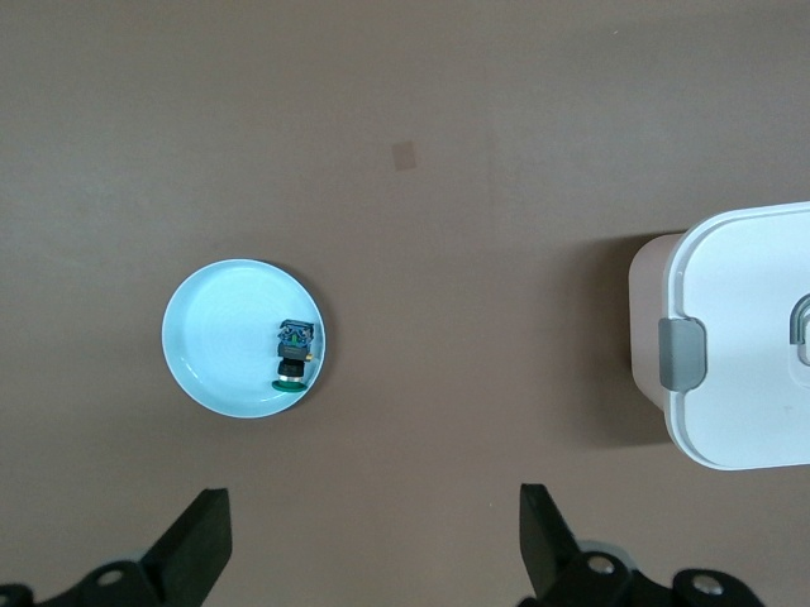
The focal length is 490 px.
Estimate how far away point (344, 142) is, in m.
0.54
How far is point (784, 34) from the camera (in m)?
0.53
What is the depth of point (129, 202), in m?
0.55
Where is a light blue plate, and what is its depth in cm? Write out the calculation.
Location: (223, 316)
Opposite edges: (162, 338), (324, 338)
Span in pixels = 324 - 162 = 162 px
True span ≈ 18.4 cm
Depth = focal length * true span / span in pixels = 490 * 18.4 / 162 = 55.7 cm
